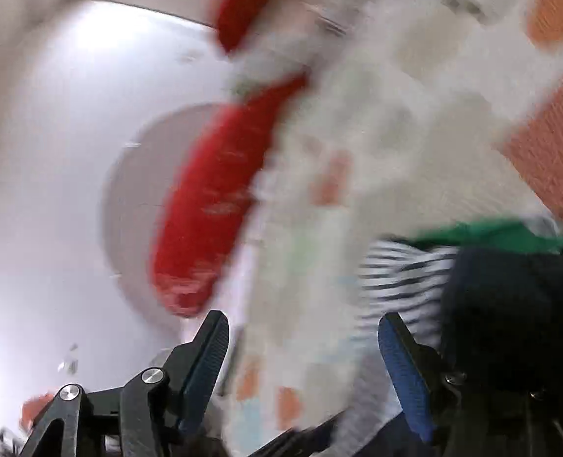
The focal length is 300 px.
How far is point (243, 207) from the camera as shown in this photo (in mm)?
869

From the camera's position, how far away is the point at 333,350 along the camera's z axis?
24.8 centimetres

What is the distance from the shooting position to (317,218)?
382 mm

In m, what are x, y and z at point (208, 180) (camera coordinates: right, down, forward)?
(-0.207, -0.136, 0.839)

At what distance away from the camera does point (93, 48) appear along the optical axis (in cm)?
174.8

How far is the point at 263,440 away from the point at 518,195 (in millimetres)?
370

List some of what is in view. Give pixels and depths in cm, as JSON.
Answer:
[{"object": "green cloth", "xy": [489, 235], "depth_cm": 13.7}]

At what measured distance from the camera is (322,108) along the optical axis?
1.628 ft

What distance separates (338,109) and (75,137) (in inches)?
75.88

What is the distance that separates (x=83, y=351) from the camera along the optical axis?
4.550 ft

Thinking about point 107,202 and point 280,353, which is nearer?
point 280,353

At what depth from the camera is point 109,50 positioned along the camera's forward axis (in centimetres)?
178.9

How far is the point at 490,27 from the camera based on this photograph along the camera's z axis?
6.19 inches

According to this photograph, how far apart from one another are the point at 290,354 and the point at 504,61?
35.3cm

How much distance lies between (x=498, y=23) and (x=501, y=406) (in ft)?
0.830

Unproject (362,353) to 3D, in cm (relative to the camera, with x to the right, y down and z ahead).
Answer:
(6.0, 9.4, 20.8)

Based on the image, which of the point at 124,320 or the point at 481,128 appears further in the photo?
the point at 124,320
